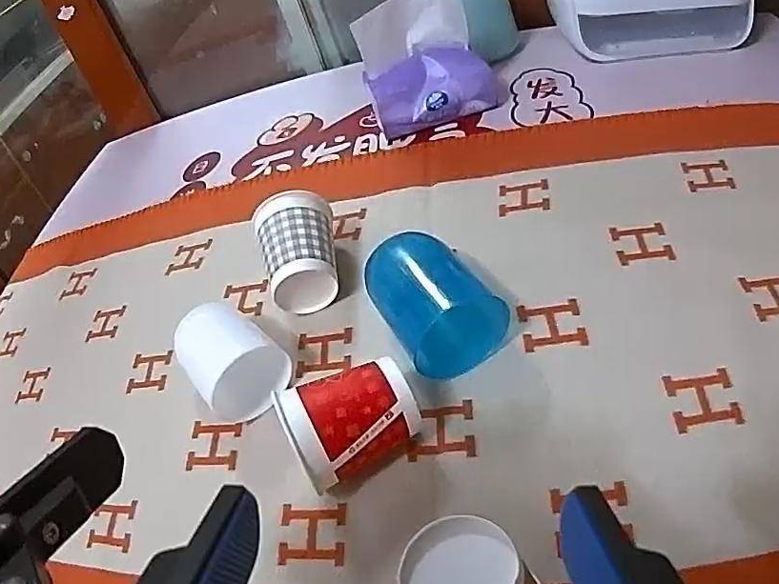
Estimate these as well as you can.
Prompt: How wide is the blue plastic cup at (x=431, y=299) from the gripper's point of view? Use a full sentence.
Response: To grasp the blue plastic cup at (x=431, y=299), the gripper must open about 6.5 centimetres.

Prompt: The blue plastic cup at (x=431, y=299), length end to end? Use a full sentence.
Response: In the real world, the longest dimension of the blue plastic cup at (x=431, y=299) is about 11.1 centimetres.

Prompt: How far does the blue plastic cup at (x=431, y=299) sit from the white cup at (x=229, y=359)? Use a full sentence.
Response: Measured point to point, the white cup at (x=229, y=359) and the blue plastic cup at (x=431, y=299) are 14.3 centimetres apart.

Prompt: please estimate depth for the white cup at (x=229, y=359)
Use a full sentence.
Response: Measured from the camera, the white cup at (x=229, y=359) is 38.6 centimetres away.

Prompt: What depth does the camera see the blue plastic cup at (x=431, y=299) at? Use a full sentence.
Response: The estimated depth of the blue plastic cup at (x=431, y=299) from the camera is 36.9 centimetres.

